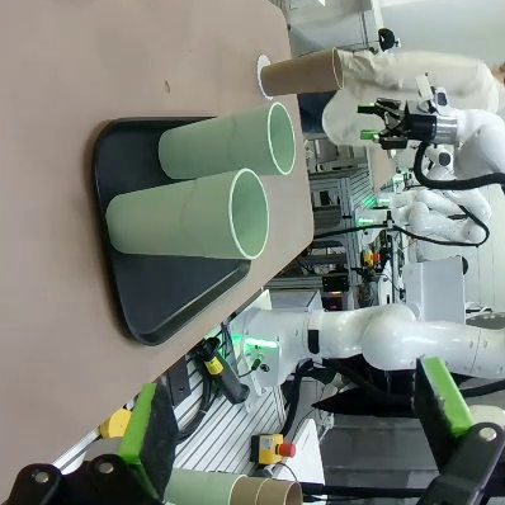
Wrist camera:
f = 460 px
Seen from the camera, the brown cup at (316,72) lies at a depth of 88.7 cm.
For the green cup at (215,216), the width is 7.2 cm.
The actual length of the green cup at (215,216) is close to 17.2 cm.
Comparing how far the black tray at (160,292) and the green cup at (215,216) are from the camera, the nearer is the green cup.
